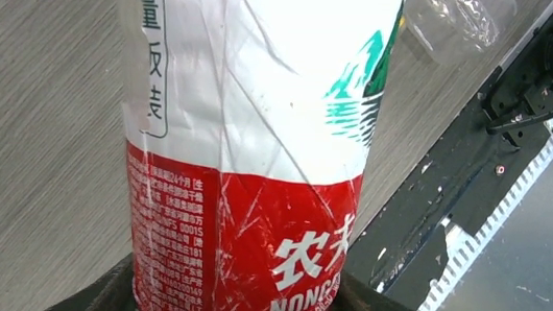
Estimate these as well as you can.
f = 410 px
The TCP must translate sideways to align with the bottle seen at 257,56, by 0.2 inches to the right.
The camera is separated from the bottle seen at 257,56 by 2.7 inches.
